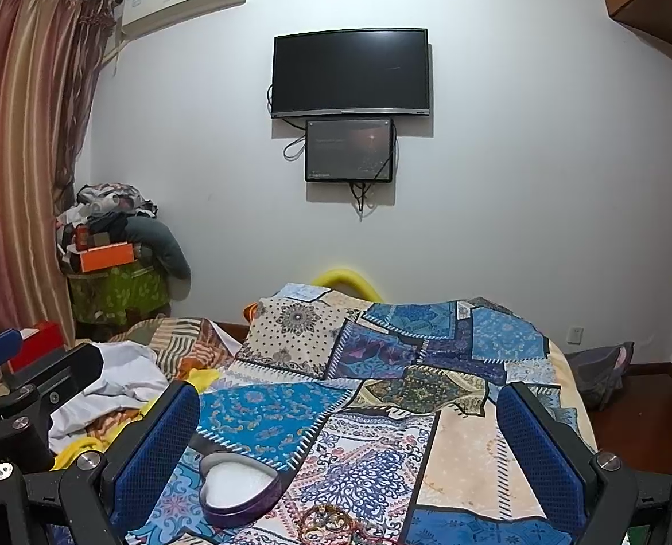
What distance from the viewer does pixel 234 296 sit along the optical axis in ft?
6.097

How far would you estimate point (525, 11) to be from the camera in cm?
121.3

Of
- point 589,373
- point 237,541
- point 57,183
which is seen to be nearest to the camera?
point 237,541

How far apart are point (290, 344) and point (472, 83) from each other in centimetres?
139.6

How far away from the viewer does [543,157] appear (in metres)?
1.382

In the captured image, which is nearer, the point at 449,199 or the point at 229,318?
the point at 449,199

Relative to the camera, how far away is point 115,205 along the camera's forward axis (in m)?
1.555

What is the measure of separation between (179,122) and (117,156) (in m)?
0.522

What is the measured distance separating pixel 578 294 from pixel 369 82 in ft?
4.707

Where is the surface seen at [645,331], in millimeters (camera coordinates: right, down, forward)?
(1757, 314, 1422)

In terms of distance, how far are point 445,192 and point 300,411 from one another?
1.278 m

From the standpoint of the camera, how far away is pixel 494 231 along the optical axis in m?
1.515

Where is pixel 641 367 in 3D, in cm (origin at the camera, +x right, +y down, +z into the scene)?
(182.1, 54.6, 147.1)

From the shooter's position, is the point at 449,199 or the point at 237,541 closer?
the point at 237,541

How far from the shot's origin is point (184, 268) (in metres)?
1.807

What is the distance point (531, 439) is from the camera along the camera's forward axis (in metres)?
0.084

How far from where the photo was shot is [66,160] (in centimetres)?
163.1
